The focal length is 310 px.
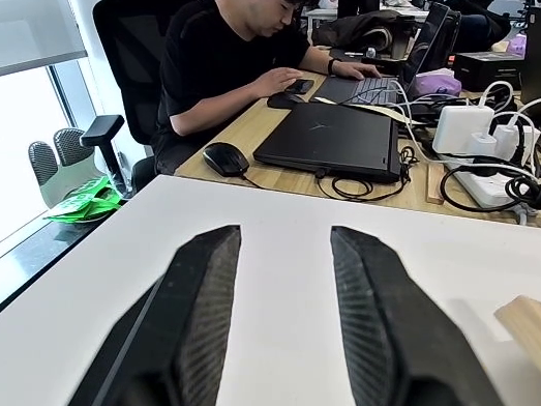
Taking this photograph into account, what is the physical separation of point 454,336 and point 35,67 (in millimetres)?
1709

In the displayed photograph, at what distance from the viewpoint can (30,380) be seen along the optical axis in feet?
0.851

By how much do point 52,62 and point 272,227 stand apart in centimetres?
146.5

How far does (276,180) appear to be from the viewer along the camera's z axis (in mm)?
545

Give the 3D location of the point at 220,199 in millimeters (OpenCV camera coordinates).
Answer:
(-76, -5, 487)

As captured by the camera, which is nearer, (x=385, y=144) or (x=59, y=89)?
(x=385, y=144)

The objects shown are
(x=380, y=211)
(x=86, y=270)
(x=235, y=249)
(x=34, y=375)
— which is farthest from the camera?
(x=380, y=211)

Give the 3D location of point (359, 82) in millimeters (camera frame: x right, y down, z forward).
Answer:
(302, -405, 1079)

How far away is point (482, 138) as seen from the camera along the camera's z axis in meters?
0.502

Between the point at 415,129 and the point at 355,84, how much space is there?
0.424 m

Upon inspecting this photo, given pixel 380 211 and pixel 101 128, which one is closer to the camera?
pixel 380 211

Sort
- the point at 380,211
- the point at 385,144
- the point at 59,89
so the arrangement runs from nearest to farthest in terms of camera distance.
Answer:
the point at 380,211
the point at 385,144
the point at 59,89

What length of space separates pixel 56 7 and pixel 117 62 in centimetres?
47.9

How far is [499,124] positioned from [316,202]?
13.07 inches

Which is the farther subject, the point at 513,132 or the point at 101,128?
the point at 101,128

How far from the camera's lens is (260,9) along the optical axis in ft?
2.953

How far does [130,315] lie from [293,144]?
1.881ft

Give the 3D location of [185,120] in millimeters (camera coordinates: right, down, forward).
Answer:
(-240, -232, 929)

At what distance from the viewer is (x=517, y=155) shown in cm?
47.3

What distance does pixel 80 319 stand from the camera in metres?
0.310

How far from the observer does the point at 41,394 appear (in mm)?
250

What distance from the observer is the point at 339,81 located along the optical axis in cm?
110.2

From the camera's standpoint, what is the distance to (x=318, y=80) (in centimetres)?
113.5
